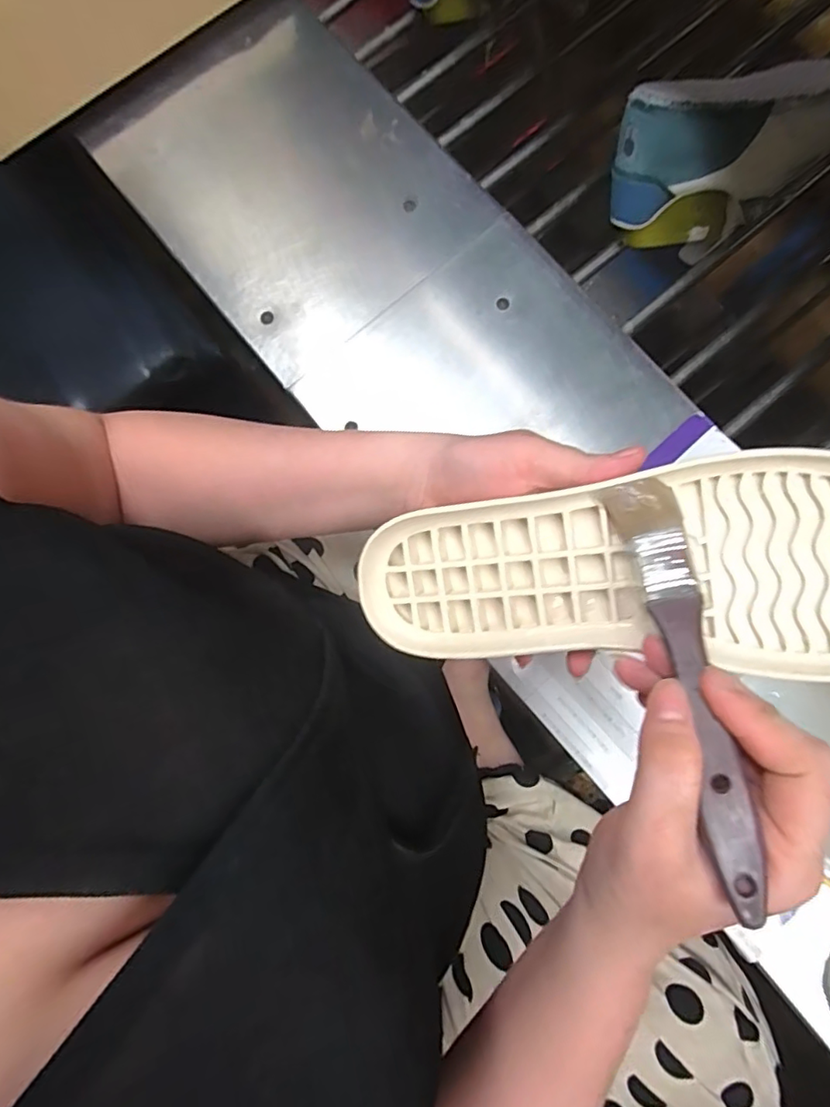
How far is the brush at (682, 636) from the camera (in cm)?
22.8
